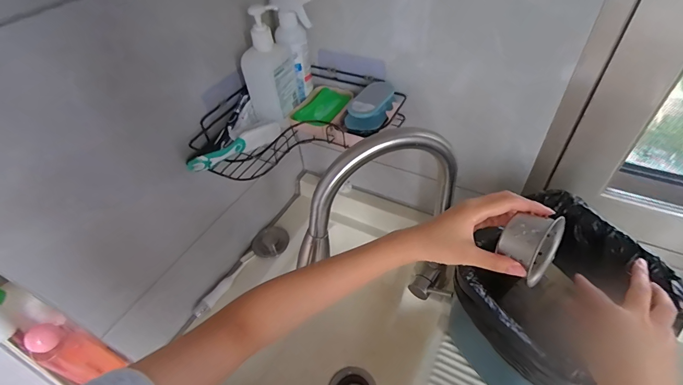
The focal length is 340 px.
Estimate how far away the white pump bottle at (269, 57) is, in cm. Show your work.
Endpoints: (250, 6), (282, 123)
Actual span ≈ 19.7 cm
Apparent span = √((282 - 250)² + (123 - 6)²) = 121 px
Distance from the camera = focal length · actual span / apparent span = 340 · 19.7 / 121 = 55.4 cm
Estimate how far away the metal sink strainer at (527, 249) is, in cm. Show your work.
Endpoints: (560, 216), (530, 287)
Actual span ≈ 7.8 cm
Apparent span = √((560 - 530)² + (287 - 216)²) = 77 px
Distance from the camera = focal length · actual span / apparent span = 340 · 7.8 / 77 = 34.4 cm
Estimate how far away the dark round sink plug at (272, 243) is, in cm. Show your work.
Endpoints: (251, 242), (289, 242)
Actual span ≈ 8.7 cm
Apparent span = 289 - 251 = 38 px
Distance from the camera = focal length · actual span / apparent span = 340 · 8.7 / 38 = 77.8 cm
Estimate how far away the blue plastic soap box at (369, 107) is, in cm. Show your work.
Endpoints: (349, 130), (393, 86)
Actual span ≈ 10.5 cm
Apparent span = √((393 - 349)² + (130 - 86)²) = 62 px
Distance from the camera = focal length · actual span / apparent span = 340 · 10.5 / 62 = 57.6 cm
